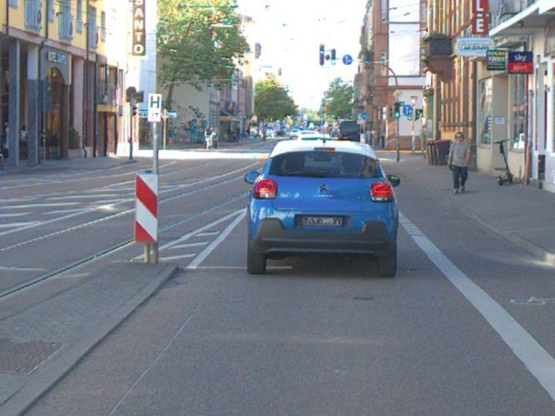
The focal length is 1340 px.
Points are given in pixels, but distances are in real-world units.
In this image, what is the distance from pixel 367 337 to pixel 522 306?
2498 mm

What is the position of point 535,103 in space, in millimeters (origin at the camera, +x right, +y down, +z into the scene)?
(6863, -2639, 35331)

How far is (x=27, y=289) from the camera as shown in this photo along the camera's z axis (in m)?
13.9

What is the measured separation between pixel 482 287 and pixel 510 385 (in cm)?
552

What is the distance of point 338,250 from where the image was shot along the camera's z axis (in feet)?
46.9

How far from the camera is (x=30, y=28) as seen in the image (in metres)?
55.6

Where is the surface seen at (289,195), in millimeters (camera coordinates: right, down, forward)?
(140, -134, 14419)

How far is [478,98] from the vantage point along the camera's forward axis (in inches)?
1949

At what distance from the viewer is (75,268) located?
638 inches

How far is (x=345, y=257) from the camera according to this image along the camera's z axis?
49.2 feet

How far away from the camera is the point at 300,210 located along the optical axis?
14360 millimetres

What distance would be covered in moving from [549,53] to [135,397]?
26.0 metres

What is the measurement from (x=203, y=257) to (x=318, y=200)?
10.1ft

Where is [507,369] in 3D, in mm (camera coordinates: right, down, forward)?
(1521, 1018, 8858)

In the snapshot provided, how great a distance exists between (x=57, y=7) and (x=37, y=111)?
561 cm

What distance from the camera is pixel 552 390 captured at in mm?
8201

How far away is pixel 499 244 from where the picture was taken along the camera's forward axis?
20.2 metres

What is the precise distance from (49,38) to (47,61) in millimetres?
971
